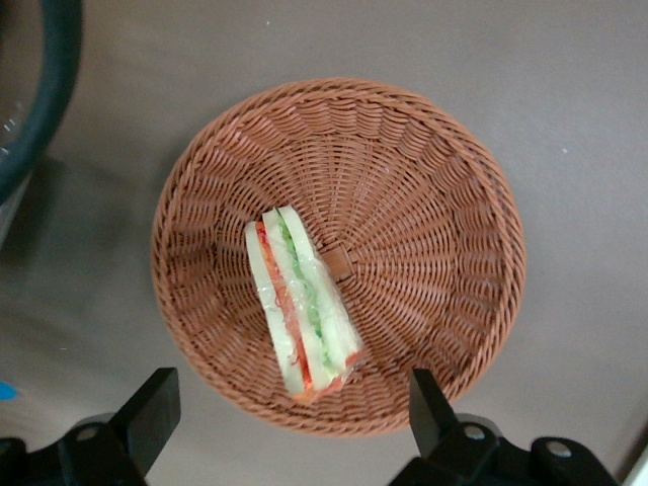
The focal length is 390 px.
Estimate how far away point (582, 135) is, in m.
0.32
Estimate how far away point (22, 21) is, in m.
0.34
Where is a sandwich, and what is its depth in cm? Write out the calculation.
Location: (303, 312)
Edges: (264, 313), (338, 291)
Apparent size = √((338 - 264)² + (313 - 291)²) = 77 px
True size ≈ 5.7 cm
Depth = focal length · true size / apparent size = 390 · 5.7 / 77 = 28.9 cm
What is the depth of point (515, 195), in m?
0.34
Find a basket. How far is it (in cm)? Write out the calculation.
Location: (435, 183)
Edges: (152, 257), (524, 257)
Apparent size = 524 - 152 = 372 px
True size ≈ 29.1 cm
Depth = focal length · true size / apparent size = 390 · 29.1 / 372 = 30.5 cm
